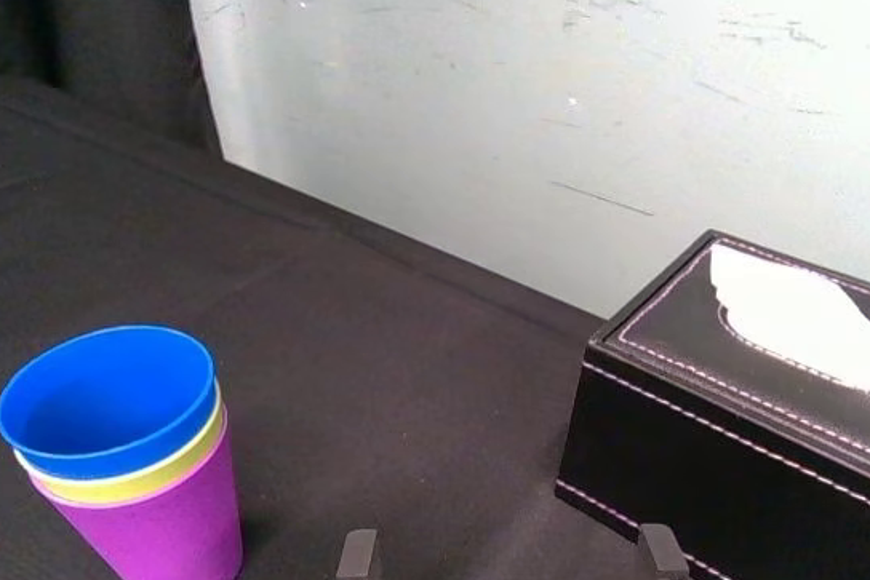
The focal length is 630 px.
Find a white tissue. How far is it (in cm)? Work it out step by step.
Location: (848, 331)
Endpoints: (826, 380), (857, 306)
Apparent size = √((857 - 826)² + (380 - 306)²) = 80 px
Actual size ≈ 3.2 cm
Depth = focal length × actual size / apparent size = 630 × 3.2 / 80 = 25.2 cm
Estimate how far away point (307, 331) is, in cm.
39.5
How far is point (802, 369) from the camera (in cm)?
23.7
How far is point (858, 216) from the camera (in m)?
0.518
